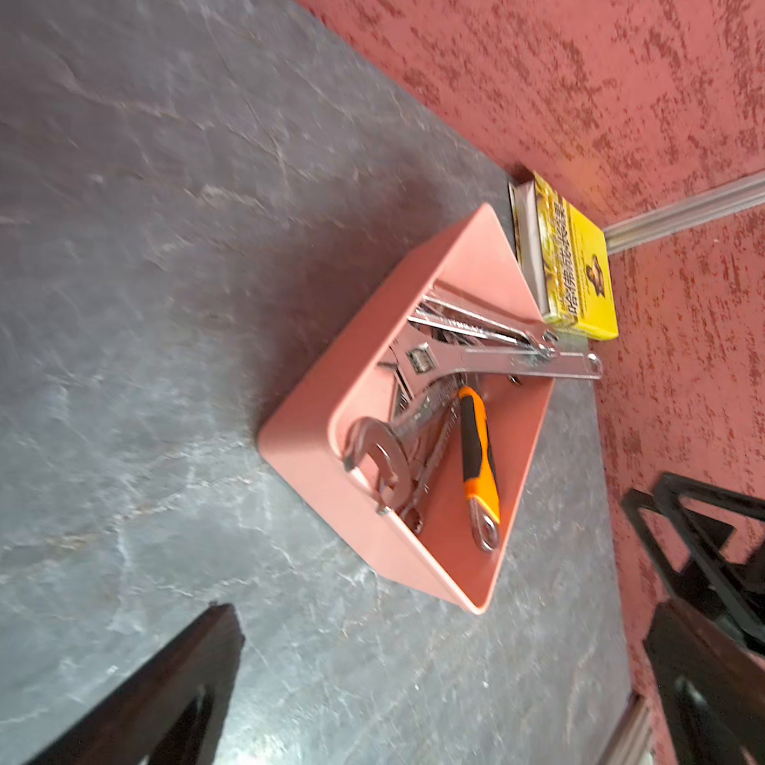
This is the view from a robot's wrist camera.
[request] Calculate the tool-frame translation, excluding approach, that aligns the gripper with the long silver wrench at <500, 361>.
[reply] Move the gripper 46 millimetres right and 64 millimetres down.
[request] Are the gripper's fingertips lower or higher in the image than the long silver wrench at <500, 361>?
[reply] In the image, the gripper's fingertips appear lower than the long silver wrench at <500, 361>.
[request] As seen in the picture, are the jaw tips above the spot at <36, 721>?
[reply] Yes.
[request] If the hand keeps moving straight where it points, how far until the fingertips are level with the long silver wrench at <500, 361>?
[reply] 270 millimetres in the pointing direction.
